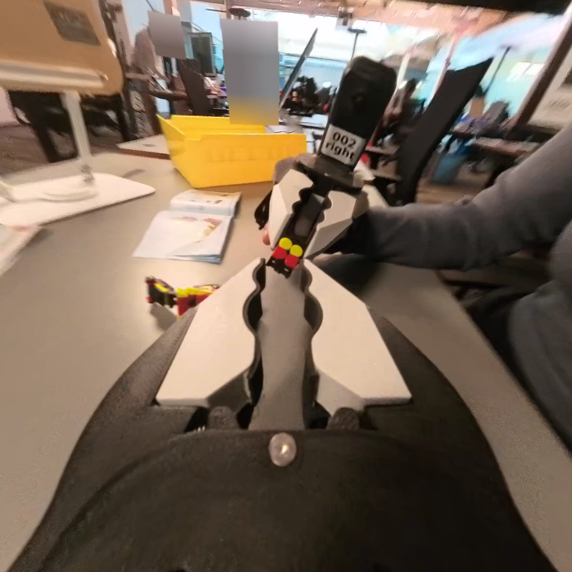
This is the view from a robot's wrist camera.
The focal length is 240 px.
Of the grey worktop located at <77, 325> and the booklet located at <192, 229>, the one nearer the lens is the grey worktop.
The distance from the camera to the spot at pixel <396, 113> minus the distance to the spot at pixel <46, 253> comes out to 153.4 inches.
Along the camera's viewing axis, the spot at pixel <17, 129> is 145.0 inches out.
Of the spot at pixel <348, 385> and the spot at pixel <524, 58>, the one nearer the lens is the spot at pixel <348, 385>.
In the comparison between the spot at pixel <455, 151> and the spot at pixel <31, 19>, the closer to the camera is the spot at pixel <31, 19>.
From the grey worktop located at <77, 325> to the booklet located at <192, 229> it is 7.2 inches.
